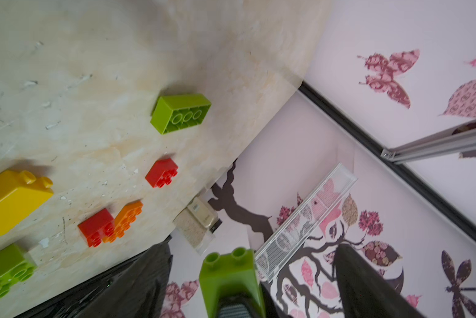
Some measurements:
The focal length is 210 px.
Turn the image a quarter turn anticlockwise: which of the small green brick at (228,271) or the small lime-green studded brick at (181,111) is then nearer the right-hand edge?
the small green brick
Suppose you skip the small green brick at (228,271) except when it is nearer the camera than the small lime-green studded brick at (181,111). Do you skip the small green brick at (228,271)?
no
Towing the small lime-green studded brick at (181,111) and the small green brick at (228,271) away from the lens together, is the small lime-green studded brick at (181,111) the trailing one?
no
